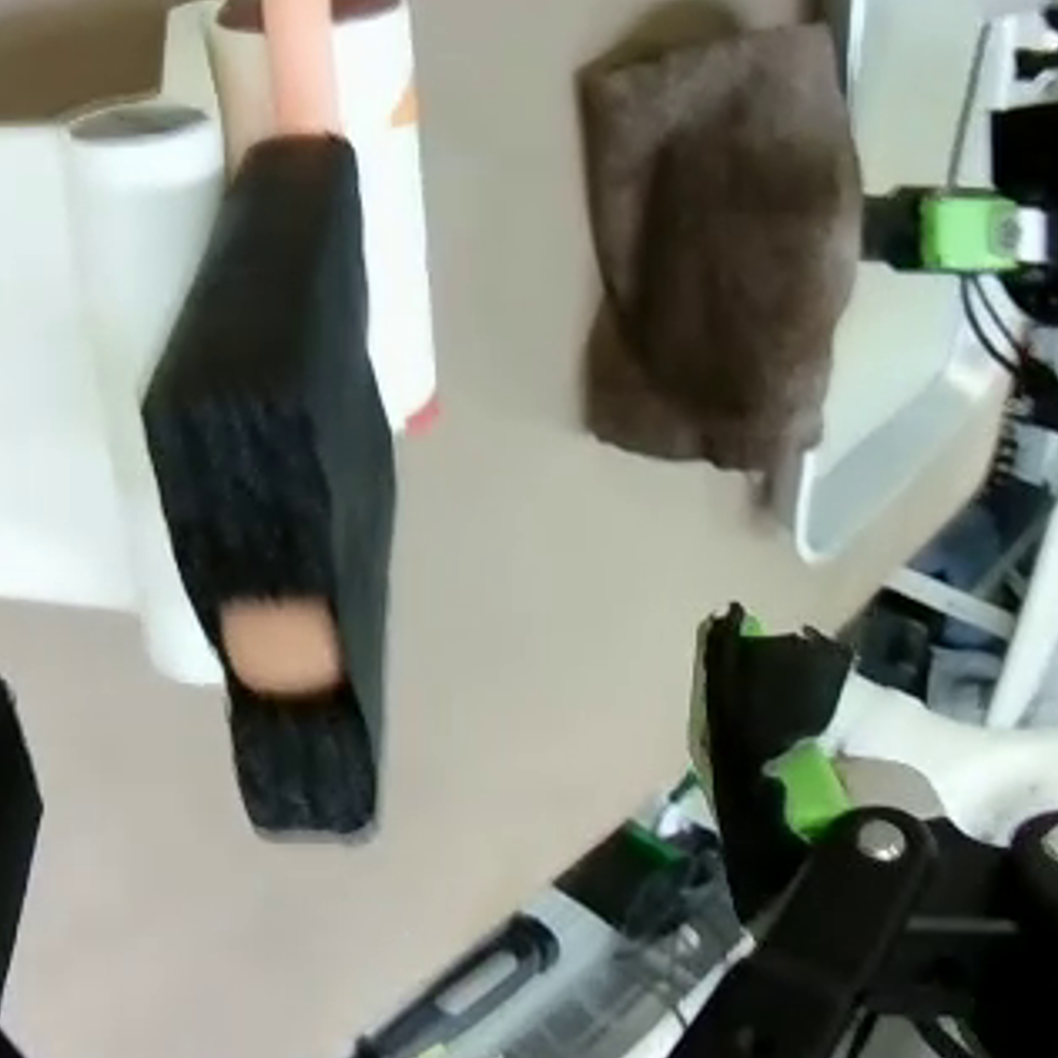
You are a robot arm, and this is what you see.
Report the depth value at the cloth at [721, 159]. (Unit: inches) 15.4 in.
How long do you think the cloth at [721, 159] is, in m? 0.150 m.
